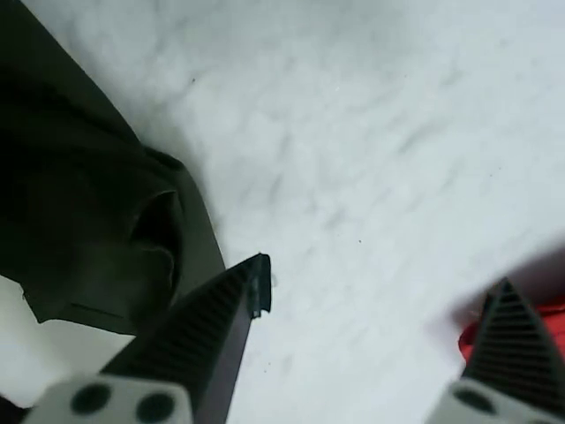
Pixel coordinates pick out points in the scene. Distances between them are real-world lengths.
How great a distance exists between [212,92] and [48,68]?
0.218ft

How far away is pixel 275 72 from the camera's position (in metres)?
0.167

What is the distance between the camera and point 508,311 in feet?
0.337

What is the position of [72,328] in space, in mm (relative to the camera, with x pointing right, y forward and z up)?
(-124, 226, -66)

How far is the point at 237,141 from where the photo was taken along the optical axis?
0.179 metres

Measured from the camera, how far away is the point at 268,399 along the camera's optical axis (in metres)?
0.248

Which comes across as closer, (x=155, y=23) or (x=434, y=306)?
(x=155, y=23)

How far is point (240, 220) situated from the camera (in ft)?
0.642

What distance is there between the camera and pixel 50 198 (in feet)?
0.578

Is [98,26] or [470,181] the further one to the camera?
[470,181]

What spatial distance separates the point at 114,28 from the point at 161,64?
0.073 ft

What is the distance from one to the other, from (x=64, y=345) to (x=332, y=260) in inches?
6.47

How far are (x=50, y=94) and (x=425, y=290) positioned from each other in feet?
0.653

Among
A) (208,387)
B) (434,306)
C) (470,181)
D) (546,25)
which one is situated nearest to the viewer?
(208,387)

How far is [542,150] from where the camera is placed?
0.179 metres

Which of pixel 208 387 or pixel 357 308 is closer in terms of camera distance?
pixel 208 387

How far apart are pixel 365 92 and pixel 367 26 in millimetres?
25

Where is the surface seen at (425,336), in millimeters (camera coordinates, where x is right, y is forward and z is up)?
(76, 225, -70)

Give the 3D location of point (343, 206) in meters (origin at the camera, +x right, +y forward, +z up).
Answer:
(0.025, 0.192, 0.003)

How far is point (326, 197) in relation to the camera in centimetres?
19.0

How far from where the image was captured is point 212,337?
0.094 metres

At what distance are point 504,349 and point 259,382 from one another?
0.181 meters

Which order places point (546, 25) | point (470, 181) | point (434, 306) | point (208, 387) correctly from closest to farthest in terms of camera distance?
point (208, 387)
point (546, 25)
point (470, 181)
point (434, 306)
